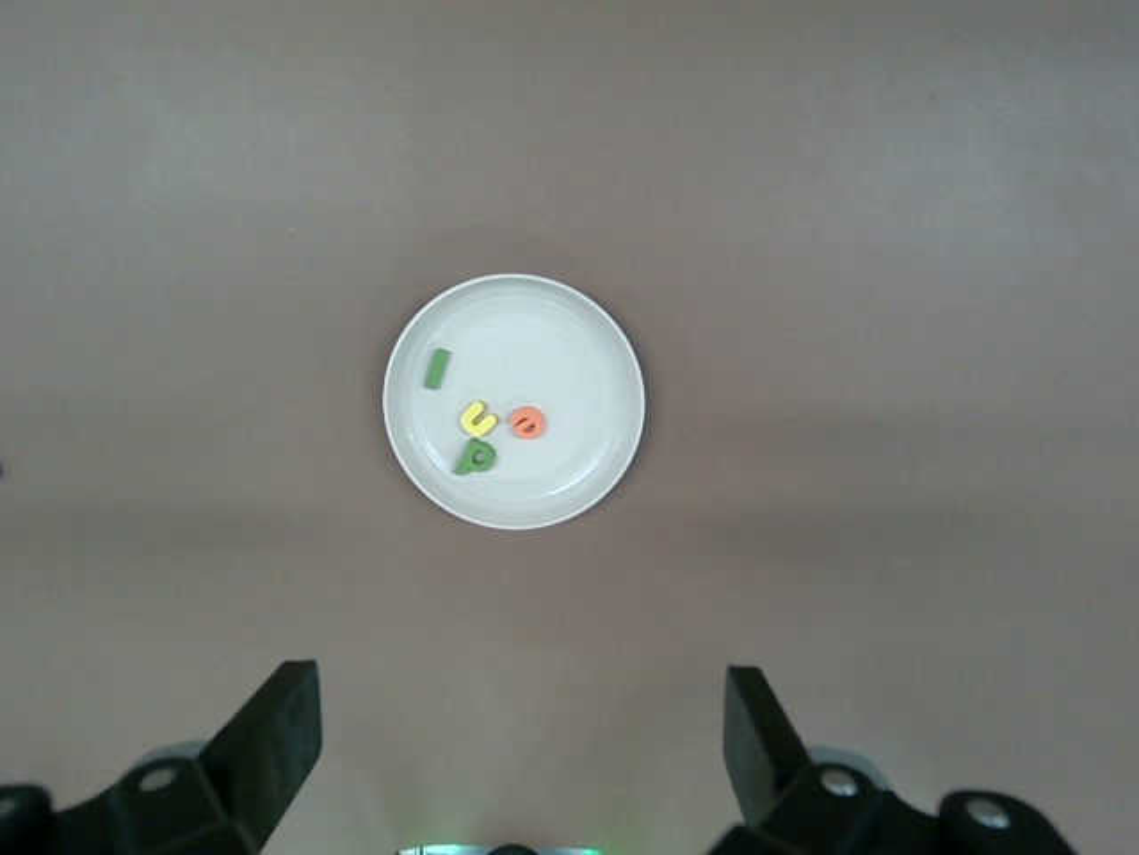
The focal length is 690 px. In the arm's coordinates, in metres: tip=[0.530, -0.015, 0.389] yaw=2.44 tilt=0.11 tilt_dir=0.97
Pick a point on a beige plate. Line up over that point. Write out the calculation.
Beige plate: pixel (572, 348)
Where the gripper would land: (549, 398)
Offset right in the image: about 0.018 m
Offset up in the image: about 0.039 m
Image right, in the arm's axes = (cos(yaw), sin(yaw)) = (cos(2.44), sin(2.44)) = (-0.764, 0.645)
Image up, in the arm's axes = (-sin(yaw), cos(yaw)) = (-0.645, -0.764)
Move = offset right * image right + offset up * image up = 0.018 * (-0.764, 0.645) + 0.039 * (-0.645, -0.764) = (-0.039, -0.018) m
Goal = tip + move = (0.530, -0.015) + (-0.039, -0.018) = (0.491, -0.033) m
Distance to move = sqrt((-0.039)^2 + (-0.018)^2) = 0.043 m
Lined up before the move (within 0.02 m)? 0.043 >= 0.02, so no
